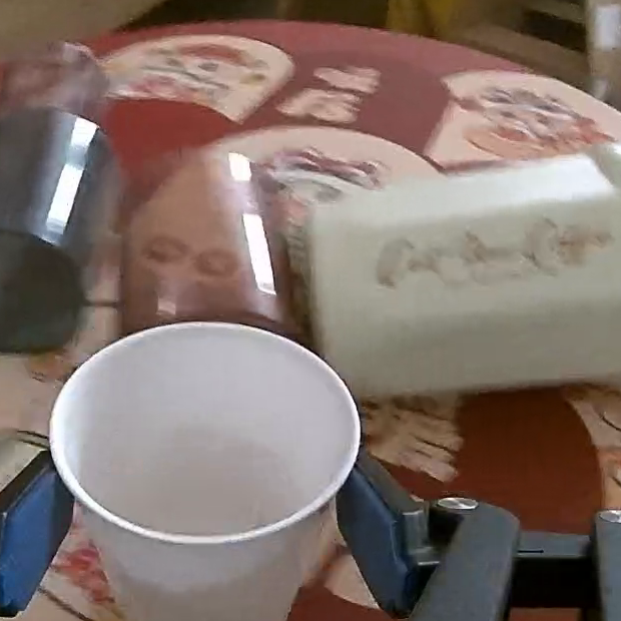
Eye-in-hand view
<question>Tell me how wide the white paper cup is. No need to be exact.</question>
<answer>It's about 0.05 m across.</answer>
